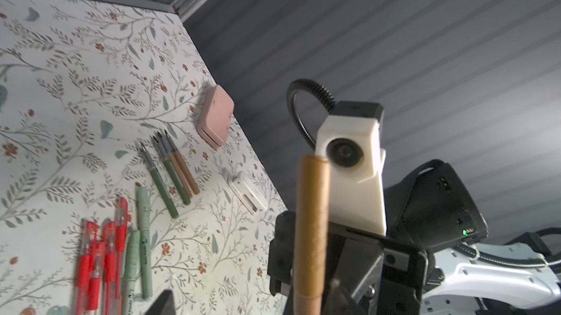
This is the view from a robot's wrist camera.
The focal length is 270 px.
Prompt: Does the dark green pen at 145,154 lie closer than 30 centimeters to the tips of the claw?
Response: No

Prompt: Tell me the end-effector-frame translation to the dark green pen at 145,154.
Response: Left 16.3 centimeters, down 10.8 centimeters, forward 30.6 centimeters

